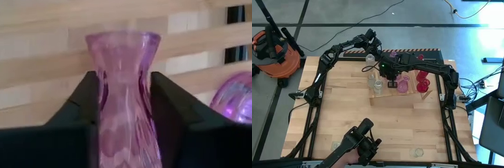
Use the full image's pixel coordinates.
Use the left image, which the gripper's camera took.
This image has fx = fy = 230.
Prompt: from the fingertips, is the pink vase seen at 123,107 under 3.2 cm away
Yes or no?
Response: yes

